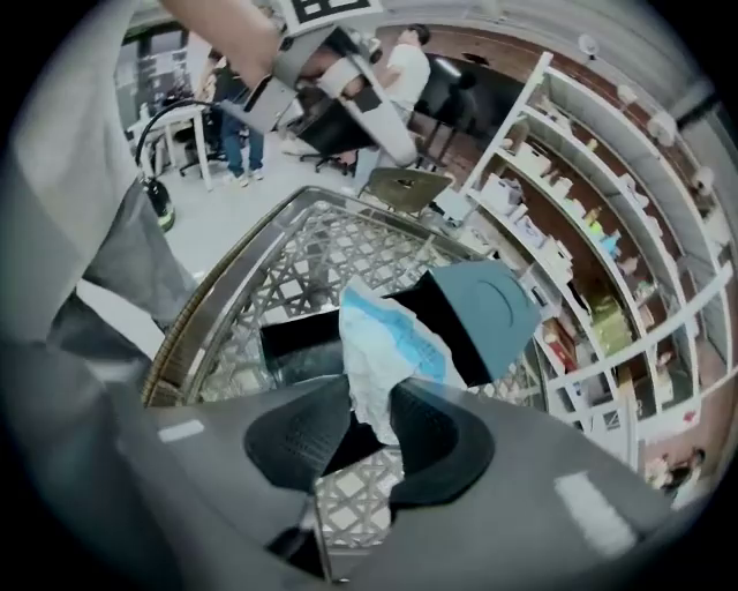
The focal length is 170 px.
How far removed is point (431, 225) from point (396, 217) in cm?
133.9

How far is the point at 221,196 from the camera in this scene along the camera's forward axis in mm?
1233

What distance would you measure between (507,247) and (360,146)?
196.6 centimetres

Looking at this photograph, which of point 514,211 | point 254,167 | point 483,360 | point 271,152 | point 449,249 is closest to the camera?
point 483,360

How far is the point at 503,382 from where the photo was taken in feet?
0.805

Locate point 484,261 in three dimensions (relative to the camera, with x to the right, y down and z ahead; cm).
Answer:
(20.8, -5.5, 28.6)

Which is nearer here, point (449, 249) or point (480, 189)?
point (449, 249)

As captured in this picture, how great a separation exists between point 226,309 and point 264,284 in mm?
62

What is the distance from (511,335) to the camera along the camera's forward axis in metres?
0.202

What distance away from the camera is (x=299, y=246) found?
28.0 centimetres

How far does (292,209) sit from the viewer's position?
1.043ft

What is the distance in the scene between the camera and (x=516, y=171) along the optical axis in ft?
4.063

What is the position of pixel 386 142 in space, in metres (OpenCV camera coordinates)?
(0.013, -0.135, 0.129)

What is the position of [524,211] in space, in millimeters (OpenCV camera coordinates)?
(1213, -636, 1054)

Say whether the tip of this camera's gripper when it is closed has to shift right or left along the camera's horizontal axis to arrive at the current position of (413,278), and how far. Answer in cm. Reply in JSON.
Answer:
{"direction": "right", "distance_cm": 8.5}

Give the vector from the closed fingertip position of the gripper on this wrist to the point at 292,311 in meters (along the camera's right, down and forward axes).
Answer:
(-0.100, -0.027, 0.112)

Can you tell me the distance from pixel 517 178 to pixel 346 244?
2.085m

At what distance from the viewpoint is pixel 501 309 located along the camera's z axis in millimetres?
226

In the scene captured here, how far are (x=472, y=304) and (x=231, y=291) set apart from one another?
32.4 centimetres

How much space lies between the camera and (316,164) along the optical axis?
1.902m

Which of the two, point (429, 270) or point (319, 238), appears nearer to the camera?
point (429, 270)

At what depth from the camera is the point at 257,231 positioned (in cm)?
25.5

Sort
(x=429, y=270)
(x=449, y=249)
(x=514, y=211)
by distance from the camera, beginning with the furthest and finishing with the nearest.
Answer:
(x=514, y=211), (x=449, y=249), (x=429, y=270)

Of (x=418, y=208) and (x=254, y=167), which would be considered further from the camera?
(x=254, y=167)

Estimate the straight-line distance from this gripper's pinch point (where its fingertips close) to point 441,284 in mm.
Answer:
153

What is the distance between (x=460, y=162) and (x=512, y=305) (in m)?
2.268

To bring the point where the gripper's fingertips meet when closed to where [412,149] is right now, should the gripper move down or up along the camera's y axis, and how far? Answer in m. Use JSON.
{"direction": "up", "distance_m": 0.185}
